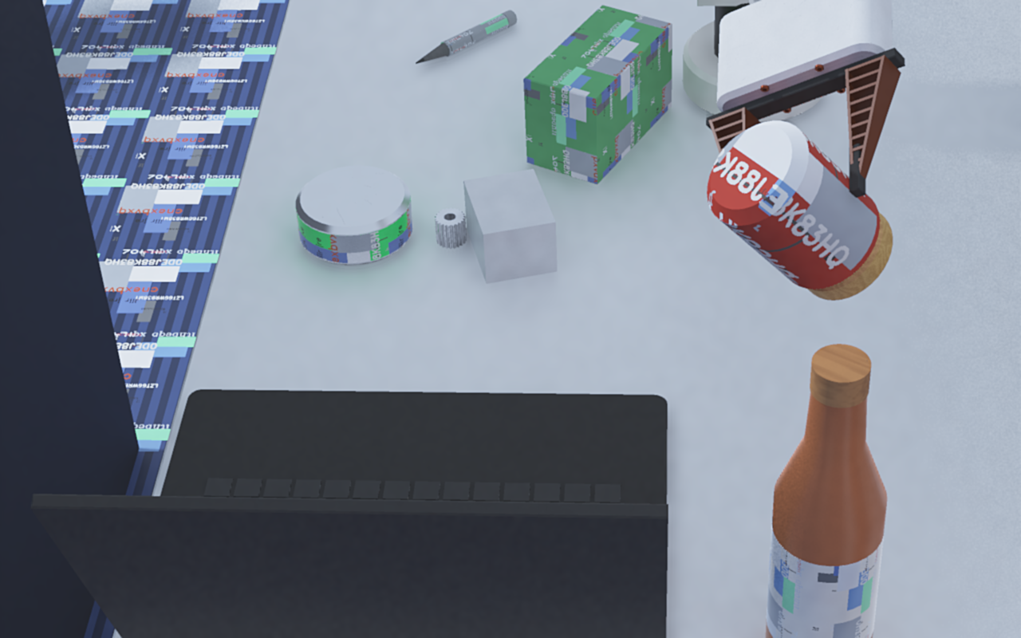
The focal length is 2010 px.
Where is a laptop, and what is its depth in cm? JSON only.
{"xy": [387, 542], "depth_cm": 103.5}
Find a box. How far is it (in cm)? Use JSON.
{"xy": [598, 93], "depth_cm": 149.2}
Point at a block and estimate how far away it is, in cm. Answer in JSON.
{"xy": [510, 226], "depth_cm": 142.6}
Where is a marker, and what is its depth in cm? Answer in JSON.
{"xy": [471, 36], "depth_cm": 169.1}
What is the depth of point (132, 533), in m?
1.040
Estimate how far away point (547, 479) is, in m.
1.271
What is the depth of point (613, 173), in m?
1.547
